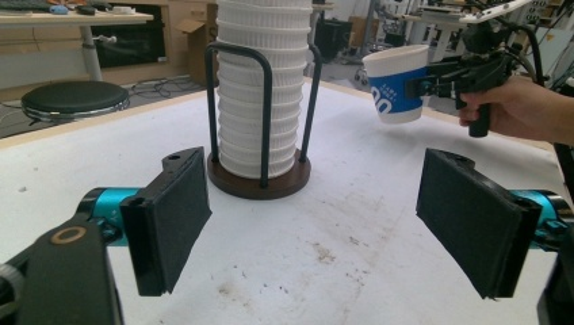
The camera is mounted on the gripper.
The depth of the point at (432, 264) is 8.7 in.
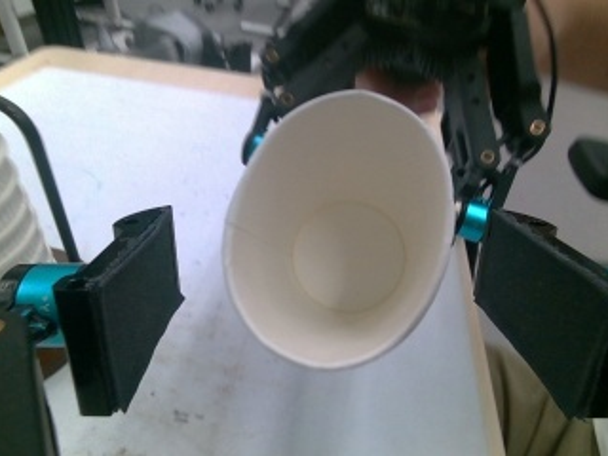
The depth of the point at (390, 42) is 6.6 in.
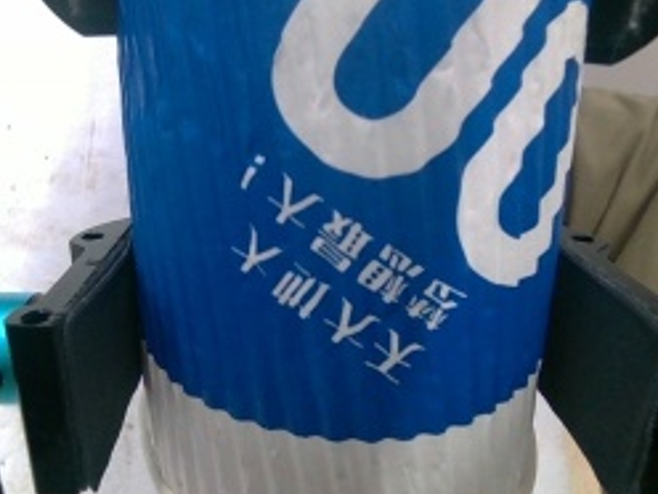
The depth of the point at (484, 131) is 2.4 in.
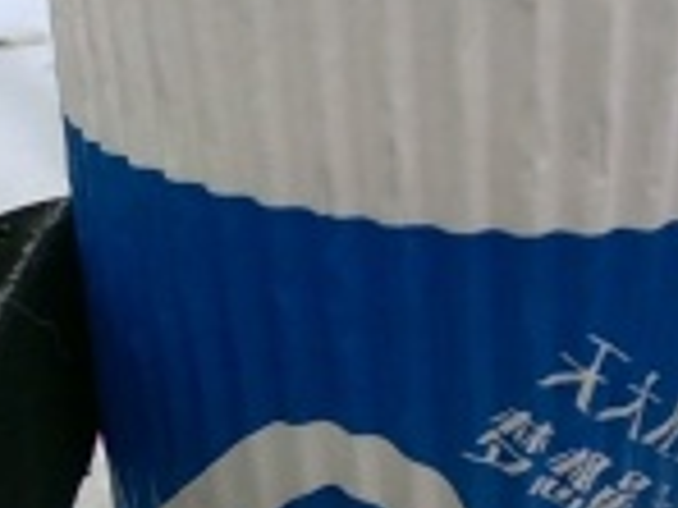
The depth of the point at (300, 199) is 2.4 in.
